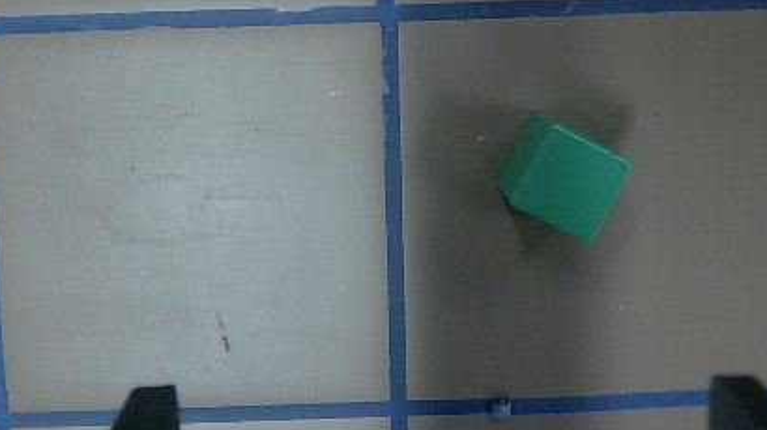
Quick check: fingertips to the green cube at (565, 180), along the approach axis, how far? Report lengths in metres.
0.293m from the fingertips.
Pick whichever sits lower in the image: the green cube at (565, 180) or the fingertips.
In the image, the fingertips appear lower than the green cube at (565, 180).
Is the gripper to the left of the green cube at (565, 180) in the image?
Yes.
